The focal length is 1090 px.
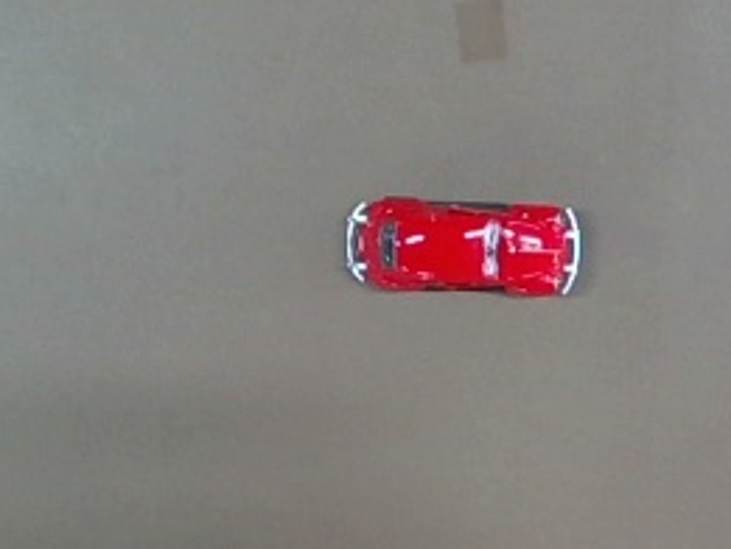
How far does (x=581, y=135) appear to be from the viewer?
55.2cm

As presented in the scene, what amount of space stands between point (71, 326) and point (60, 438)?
0.204 feet

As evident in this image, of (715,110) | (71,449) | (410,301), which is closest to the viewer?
(715,110)

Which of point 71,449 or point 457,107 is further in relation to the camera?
point 71,449

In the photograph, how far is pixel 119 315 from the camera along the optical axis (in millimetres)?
600

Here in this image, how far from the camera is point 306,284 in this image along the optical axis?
0.58m

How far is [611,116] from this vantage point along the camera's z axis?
548 mm

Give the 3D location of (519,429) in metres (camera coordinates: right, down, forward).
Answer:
(0.082, 0.082, 0.566)

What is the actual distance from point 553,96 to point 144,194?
0.714 feet

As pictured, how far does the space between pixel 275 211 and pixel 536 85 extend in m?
0.15

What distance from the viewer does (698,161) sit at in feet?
1.78

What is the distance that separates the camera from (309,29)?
0.57m

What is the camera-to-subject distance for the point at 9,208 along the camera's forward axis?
606 millimetres

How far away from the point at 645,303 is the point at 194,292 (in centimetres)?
23.7

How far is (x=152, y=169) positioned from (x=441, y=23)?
0.17 meters

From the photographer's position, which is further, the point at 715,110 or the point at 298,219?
the point at 298,219

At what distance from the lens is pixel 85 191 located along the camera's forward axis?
0.60m

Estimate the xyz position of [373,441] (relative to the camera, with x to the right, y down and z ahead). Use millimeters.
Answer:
(5, 89, 581)

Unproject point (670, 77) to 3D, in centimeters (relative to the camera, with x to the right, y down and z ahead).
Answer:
(15.3, -9.9, 54.1)

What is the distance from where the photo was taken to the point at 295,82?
57.5cm

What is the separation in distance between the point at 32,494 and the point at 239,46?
267 mm

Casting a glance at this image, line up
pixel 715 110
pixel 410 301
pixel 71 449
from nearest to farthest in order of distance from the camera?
pixel 715 110
pixel 410 301
pixel 71 449
